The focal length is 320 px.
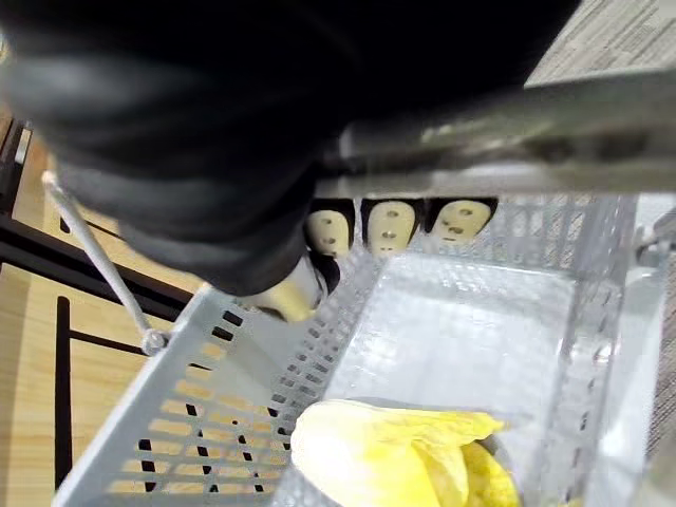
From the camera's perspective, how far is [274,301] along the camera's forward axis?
9.3 cm

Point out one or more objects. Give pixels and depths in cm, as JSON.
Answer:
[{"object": "grey metal handle", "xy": [527, 121], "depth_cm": 5.3}]

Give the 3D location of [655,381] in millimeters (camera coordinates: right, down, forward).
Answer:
(121, 43, 116)

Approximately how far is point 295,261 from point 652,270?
5.80 inches

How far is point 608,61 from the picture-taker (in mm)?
762

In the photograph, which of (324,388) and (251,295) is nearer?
(251,295)

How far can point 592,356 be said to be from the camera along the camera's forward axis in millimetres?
191

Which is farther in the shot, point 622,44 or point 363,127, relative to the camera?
point 622,44

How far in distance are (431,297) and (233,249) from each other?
31.9cm

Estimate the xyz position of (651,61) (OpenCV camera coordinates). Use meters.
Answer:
(0.744, -0.476, 0.714)

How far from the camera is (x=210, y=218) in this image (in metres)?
0.058

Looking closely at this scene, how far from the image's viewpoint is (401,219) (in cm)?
8.7

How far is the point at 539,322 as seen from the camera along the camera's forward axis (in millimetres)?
286

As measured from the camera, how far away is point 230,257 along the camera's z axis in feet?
0.220

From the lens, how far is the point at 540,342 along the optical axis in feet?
0.920

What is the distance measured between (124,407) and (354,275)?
0.220m

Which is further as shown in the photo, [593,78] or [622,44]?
[622,44]

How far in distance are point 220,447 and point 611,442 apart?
0.767ft
